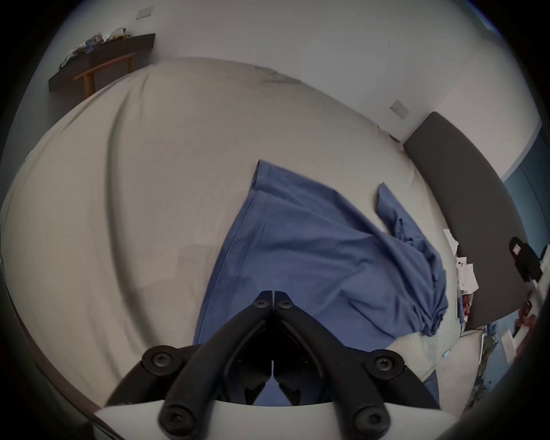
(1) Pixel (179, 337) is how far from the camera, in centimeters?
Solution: ~11.5cm
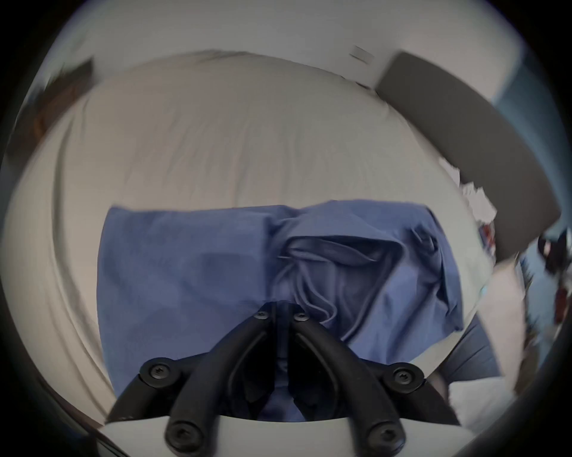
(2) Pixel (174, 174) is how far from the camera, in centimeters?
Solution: ~15.6cm
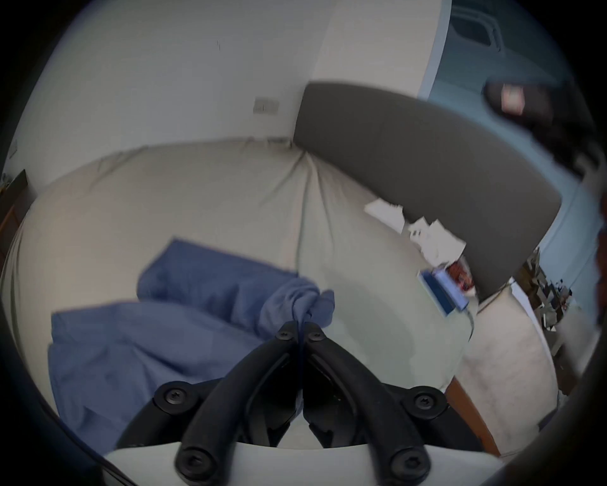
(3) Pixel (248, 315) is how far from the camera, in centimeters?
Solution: ~24.0cm
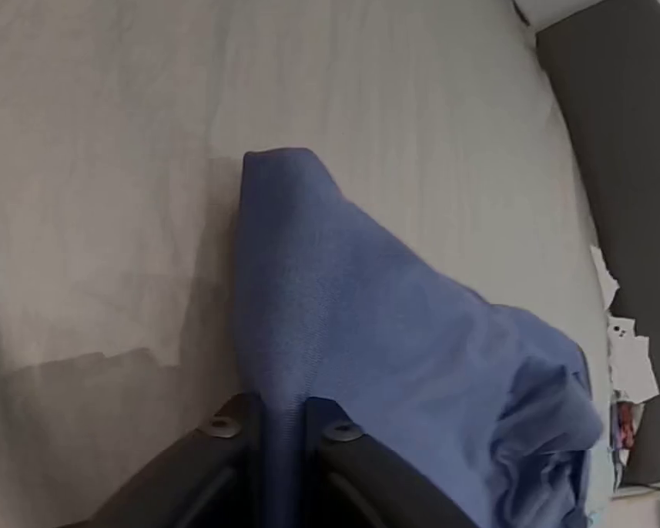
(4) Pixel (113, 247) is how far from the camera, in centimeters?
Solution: ~9.9cm
